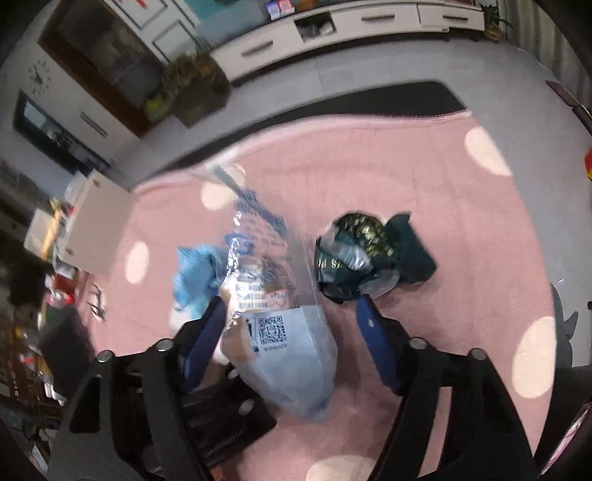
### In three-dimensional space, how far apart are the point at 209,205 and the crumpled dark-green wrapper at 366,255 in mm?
Somewhere around 214 millimetres.

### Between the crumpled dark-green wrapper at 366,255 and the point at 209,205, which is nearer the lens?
The crumpled dark-green wrapper at 366,255, by the look of it.

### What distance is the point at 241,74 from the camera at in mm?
About 1286 millimetres from the camera.

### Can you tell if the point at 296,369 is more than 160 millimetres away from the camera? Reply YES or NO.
NO

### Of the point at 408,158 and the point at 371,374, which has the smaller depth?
That would be the point at 371,374.

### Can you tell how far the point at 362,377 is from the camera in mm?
About 141 millimetres from the camera.

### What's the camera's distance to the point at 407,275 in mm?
It's roughly 129 millimetres from the lens.

